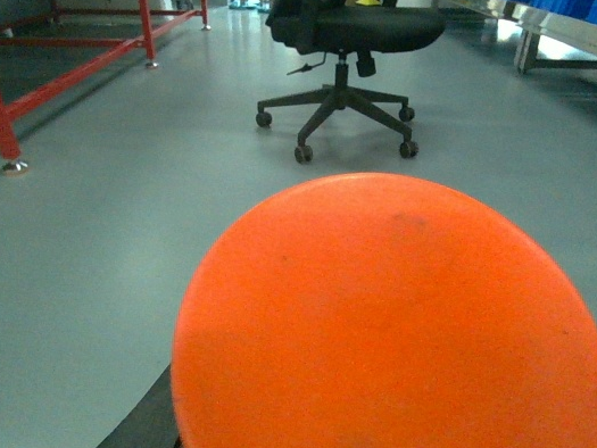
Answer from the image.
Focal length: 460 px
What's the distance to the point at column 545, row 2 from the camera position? 2.09 m
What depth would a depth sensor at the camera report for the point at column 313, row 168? 1.49 m
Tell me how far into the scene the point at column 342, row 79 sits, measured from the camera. 1.67 m
